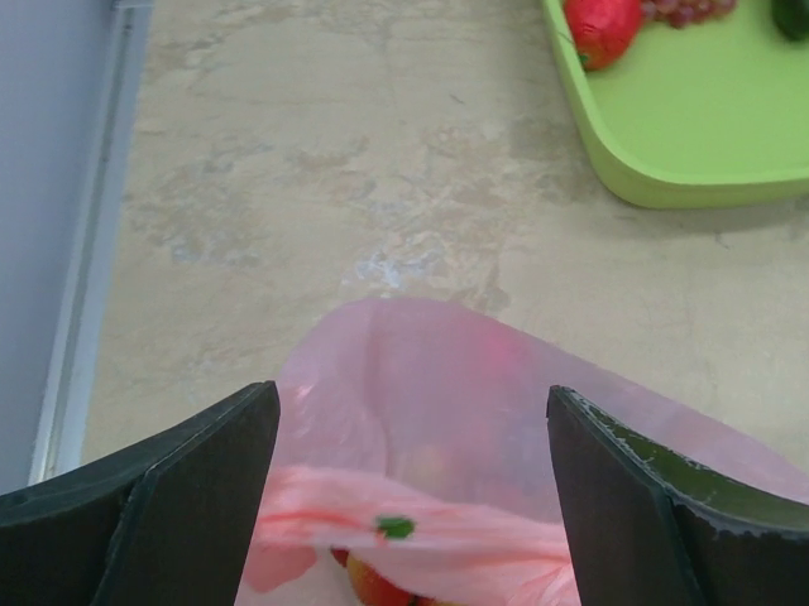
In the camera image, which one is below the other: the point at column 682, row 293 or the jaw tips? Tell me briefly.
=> The jaw tips appear below the point at column 682, row 293 in the camera image.
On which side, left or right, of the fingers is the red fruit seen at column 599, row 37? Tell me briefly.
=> My answer: right.
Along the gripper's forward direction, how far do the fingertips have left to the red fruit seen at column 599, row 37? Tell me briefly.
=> 35.5 cm ahead.
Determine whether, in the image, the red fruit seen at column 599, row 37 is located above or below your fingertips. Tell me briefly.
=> In the image, the red fruit seen at column 599, row 37 is above the fingertips.
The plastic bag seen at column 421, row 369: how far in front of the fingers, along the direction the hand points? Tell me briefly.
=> Around 13.6 cm to go.
